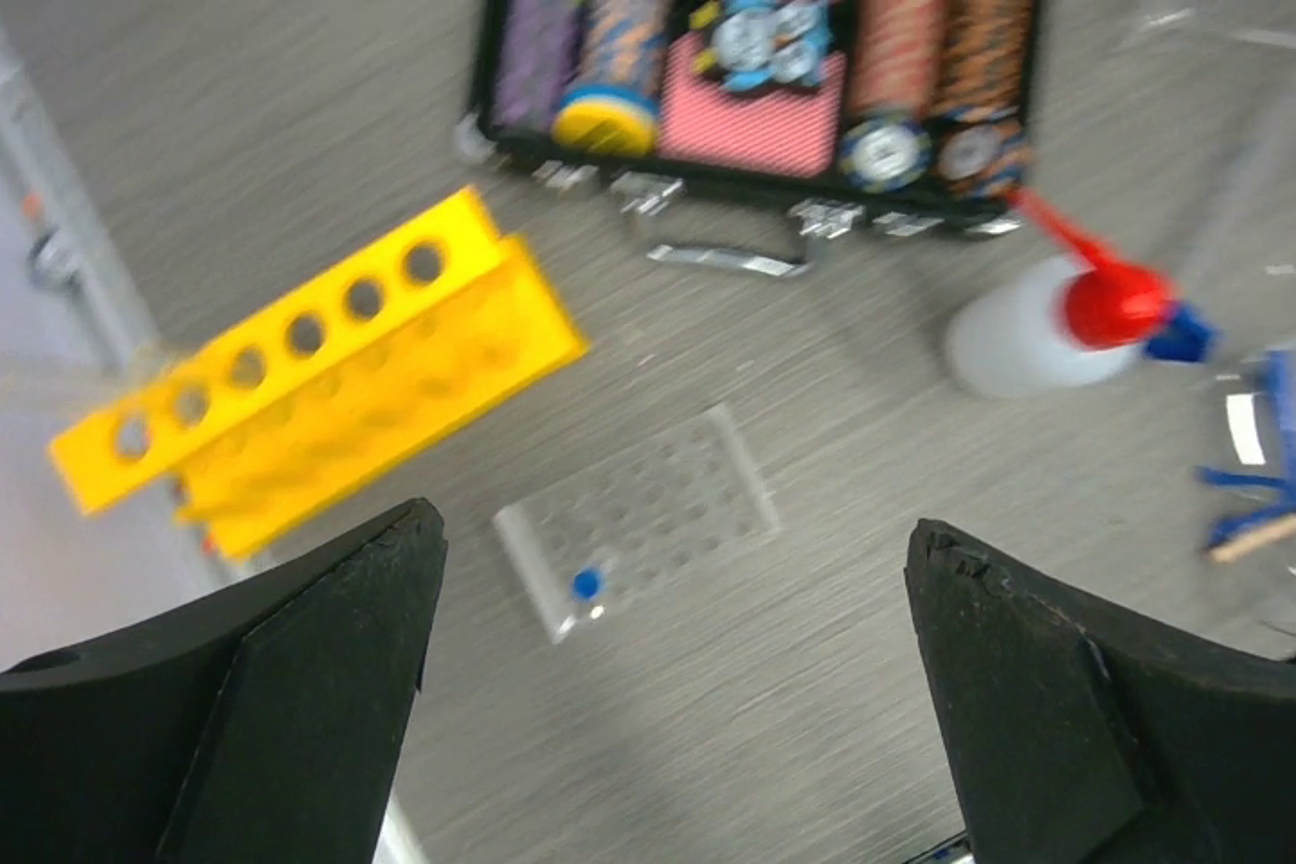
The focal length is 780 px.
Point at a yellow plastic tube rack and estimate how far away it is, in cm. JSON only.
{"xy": [405, 297], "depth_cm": 35.3}
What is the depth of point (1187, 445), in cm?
43.3
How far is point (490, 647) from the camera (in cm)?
43.9
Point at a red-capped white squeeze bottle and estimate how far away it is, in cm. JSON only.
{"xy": [1046, 333], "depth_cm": 33.0}
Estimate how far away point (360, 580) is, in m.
0.110
